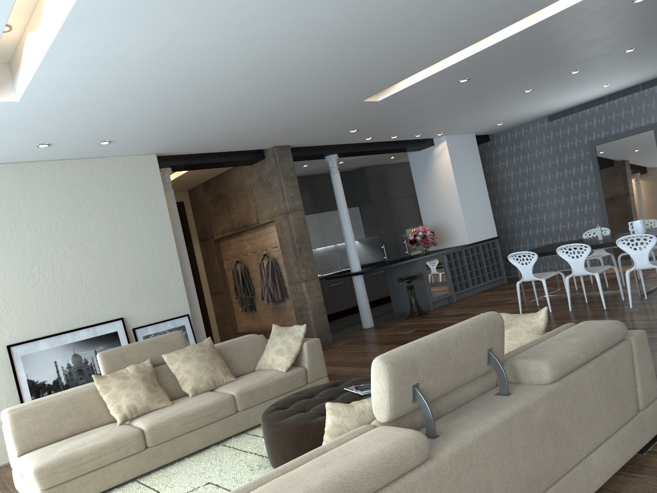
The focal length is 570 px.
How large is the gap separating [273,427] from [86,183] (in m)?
4.09

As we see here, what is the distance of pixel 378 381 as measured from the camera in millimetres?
2161

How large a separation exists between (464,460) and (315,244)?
972 cm

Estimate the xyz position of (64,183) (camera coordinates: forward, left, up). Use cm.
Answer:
(629, 292, 69)

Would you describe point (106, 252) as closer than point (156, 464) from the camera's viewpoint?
No

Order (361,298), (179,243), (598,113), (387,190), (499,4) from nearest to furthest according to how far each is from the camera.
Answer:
(499,4) → (179,243) → (361,298) → (598,113) → (387,190)

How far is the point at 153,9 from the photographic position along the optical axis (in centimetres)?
338

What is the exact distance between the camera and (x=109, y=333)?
6319mm

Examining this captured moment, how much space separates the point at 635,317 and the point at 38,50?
5.96m

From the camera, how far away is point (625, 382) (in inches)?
114

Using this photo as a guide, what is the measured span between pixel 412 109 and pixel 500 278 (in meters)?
4.73

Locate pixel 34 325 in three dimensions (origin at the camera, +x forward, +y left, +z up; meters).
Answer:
(5.91, 3.05, -0.82)

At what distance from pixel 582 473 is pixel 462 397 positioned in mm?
633

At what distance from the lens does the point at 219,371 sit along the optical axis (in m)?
5.14

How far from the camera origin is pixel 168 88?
189 inches

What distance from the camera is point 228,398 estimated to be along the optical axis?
4.74 metres

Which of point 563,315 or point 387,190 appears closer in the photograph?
point 563,315

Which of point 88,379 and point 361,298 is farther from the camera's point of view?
point 361,298

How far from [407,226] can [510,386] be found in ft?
34.1

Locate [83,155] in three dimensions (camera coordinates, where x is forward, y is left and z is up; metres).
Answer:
(6.32, 2.72, 1.02)

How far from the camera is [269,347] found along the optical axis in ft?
17.9

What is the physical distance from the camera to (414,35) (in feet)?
15.8

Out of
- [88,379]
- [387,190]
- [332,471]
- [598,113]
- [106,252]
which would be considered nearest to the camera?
[332,471]
